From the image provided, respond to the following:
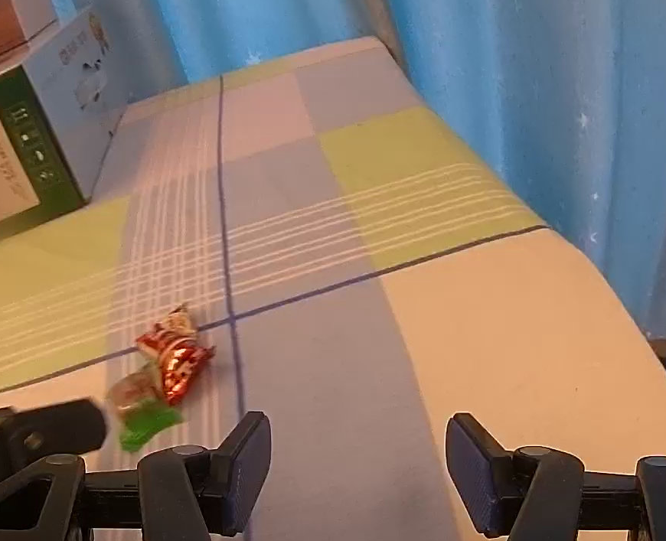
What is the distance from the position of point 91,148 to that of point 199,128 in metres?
0.098

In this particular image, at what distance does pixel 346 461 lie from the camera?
0.685ft

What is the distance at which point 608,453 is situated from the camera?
18.2 centimetres

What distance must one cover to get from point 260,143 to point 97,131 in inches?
6.87

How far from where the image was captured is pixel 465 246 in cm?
28.4

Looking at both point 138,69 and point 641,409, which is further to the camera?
point 138,69

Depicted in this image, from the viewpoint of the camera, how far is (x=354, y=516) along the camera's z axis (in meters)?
0.191

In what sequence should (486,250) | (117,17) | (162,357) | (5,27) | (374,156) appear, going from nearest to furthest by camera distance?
(162,357)
(486,250)
(374,156)
(5,27)
(117,17)

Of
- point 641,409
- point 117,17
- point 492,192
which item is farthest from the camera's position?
point 117,17

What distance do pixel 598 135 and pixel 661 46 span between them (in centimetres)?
14.9

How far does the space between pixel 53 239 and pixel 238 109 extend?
0.658 ft

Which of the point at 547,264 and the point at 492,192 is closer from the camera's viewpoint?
the point at 547,264

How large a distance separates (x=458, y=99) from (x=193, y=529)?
2.318ft

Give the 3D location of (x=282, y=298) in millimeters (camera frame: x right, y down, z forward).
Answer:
(-25, 14, 287)

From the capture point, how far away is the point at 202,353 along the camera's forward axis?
255 millimetres

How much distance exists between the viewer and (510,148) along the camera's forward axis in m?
0.750

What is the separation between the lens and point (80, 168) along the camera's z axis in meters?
0.426

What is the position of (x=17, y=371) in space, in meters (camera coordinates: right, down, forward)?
(-0.183, 0.057, 0.292)

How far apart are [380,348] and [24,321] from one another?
0.756ft

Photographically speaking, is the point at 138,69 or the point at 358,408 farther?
the point at 138,69

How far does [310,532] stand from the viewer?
0.621 ft

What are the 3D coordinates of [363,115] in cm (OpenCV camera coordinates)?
(2.2, -11.8, 42.7)

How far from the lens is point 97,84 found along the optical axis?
1.665ft
